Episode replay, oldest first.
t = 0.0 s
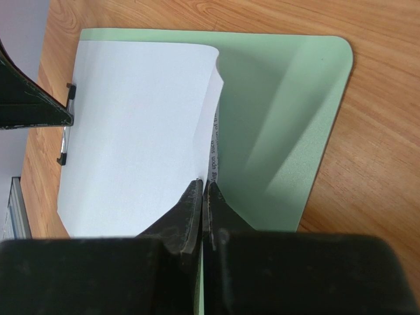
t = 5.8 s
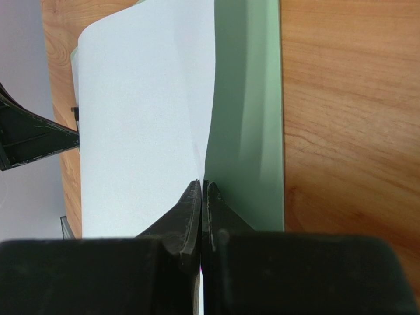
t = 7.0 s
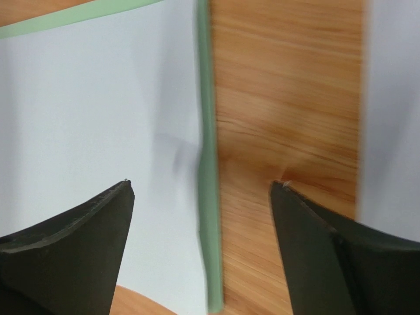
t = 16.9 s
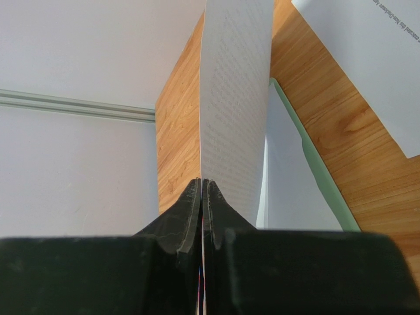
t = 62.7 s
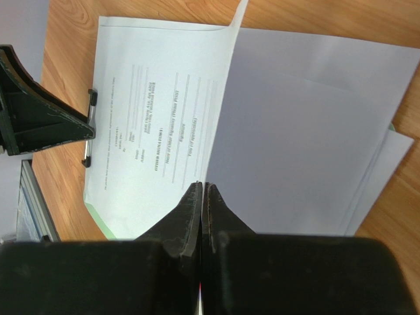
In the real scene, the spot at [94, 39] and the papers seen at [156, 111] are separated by 15 cm, point to point.
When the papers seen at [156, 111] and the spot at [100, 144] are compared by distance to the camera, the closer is the papers seen at [156, 111].
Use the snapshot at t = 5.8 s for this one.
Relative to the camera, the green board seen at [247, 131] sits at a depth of 13 cm.
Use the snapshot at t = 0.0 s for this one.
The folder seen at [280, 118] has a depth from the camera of 13 cm.
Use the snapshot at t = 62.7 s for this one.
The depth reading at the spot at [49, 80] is 46 cm.
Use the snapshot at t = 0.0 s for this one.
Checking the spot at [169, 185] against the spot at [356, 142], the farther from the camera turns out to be the spot at [169, 185].
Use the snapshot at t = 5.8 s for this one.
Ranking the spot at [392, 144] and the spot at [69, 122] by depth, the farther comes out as the spot at [69, 122].
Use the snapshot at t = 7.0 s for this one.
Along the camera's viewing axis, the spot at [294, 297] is 11 cm out.
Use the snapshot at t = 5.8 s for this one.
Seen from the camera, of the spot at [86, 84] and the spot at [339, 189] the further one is the spot at [86, 84].
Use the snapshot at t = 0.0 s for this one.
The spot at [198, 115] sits 16 cm from the camera.
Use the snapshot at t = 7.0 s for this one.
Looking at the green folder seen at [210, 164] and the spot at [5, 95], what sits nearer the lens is the green folder seen at [210, 164].
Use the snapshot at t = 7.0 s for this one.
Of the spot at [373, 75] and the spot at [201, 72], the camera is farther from the spot at [201, 72].
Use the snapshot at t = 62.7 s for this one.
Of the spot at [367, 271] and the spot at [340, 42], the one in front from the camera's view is the spot at [367, 271].
